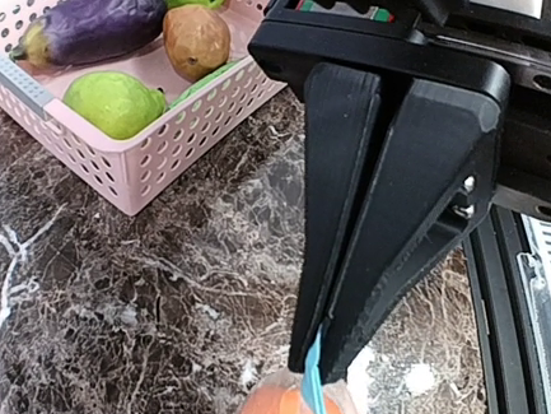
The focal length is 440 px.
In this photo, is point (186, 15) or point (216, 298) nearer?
point (216, 298)

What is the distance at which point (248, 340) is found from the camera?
26.0 centimetres

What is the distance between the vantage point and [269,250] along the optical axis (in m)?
0.30

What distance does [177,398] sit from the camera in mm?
231

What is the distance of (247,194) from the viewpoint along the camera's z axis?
12.72 inches

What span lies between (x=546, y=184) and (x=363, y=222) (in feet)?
0.21

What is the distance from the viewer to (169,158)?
0.928ft

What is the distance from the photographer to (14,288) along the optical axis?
0.24m

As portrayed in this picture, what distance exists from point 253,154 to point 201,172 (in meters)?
0.05

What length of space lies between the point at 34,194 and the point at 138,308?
0.12 metres

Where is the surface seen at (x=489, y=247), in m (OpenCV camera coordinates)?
(0.181, 0.034, 0.340)

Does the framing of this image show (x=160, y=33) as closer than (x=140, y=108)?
No

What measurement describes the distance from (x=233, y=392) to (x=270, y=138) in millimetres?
206

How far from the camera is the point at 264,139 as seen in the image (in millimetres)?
358

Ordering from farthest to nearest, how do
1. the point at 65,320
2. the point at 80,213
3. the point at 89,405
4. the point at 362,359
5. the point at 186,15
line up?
the point at 186,15, the point at 80,213, the point at 362,359, the point at 65,320, the point at 89,405

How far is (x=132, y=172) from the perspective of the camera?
0.25 meters

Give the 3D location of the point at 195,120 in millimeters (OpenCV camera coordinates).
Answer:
(-53, -57, 283)

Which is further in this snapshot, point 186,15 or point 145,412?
point 186,15

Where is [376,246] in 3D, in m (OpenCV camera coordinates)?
(0.022, 0.009, 0.095)

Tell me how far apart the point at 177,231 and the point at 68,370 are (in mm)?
118

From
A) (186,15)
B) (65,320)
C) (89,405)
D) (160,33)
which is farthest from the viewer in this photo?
(160,33)

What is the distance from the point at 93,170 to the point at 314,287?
217 mm

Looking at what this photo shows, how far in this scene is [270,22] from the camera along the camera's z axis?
0.11 m
